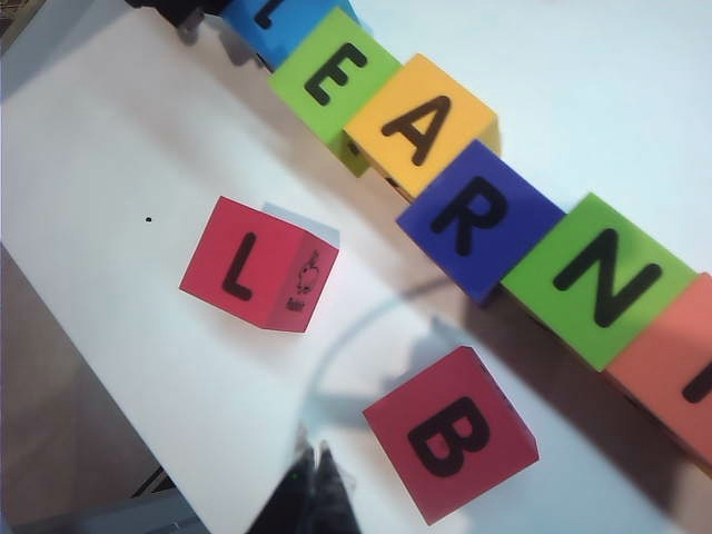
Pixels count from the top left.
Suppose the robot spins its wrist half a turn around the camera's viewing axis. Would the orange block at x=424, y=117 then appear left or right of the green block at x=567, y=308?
right
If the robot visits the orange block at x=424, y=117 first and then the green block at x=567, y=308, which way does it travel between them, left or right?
right
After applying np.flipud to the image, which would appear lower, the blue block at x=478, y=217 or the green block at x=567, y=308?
the blue block
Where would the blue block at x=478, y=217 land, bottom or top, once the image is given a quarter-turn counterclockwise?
top
